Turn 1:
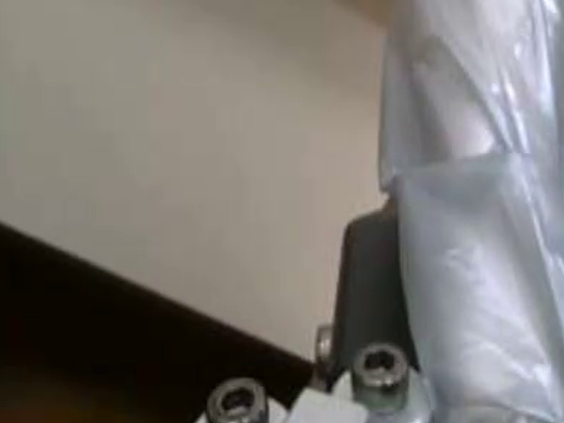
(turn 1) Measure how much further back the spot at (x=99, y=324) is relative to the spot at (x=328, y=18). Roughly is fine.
approx. 37 cm

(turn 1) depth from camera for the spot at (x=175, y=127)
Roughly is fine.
approx. 30 cm

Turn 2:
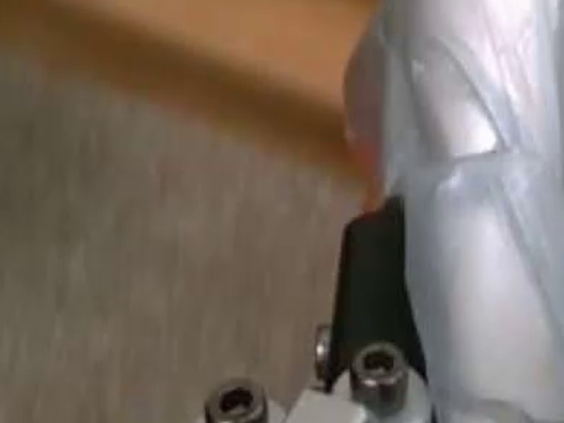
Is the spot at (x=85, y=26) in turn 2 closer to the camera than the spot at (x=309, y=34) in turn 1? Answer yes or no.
no

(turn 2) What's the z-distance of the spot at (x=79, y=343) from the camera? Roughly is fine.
approx. 41 cm

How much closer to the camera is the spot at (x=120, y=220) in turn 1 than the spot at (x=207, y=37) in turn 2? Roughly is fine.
12 cm

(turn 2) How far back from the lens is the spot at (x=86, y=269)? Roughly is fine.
approx. 43 cm

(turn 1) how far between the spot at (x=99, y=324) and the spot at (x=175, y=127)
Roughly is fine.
approx. 38 cm

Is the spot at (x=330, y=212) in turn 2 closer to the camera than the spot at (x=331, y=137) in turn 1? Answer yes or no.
no

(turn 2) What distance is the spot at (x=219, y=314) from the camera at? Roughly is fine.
approx. 44 cm

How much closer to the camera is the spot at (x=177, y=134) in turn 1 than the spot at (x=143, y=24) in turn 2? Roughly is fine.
13 cm

